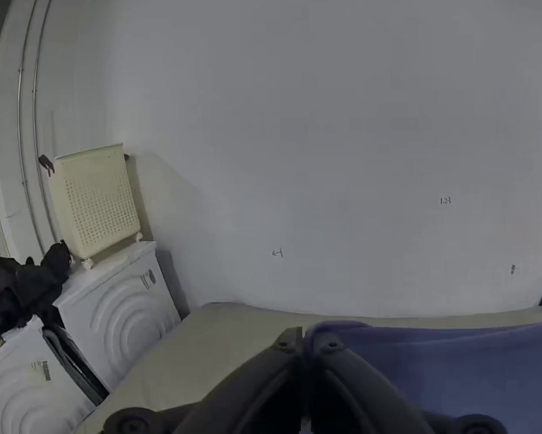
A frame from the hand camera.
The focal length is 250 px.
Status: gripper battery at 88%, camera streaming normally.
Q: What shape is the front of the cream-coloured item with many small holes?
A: Roughly rectangular
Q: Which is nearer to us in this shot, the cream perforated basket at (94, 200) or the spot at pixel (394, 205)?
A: The spot at pixel (394, 205).
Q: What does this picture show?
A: A dark gripper points toward a beige surface with blue fabric on it, against a plain pale wall, with a cream perforated basket on top of white units at the left.
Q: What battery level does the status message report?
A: The gripper battery is at 88%.
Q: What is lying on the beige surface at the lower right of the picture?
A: A piece of blue fabric
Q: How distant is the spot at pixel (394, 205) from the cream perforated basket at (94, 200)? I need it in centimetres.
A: 123.5 centimeters.
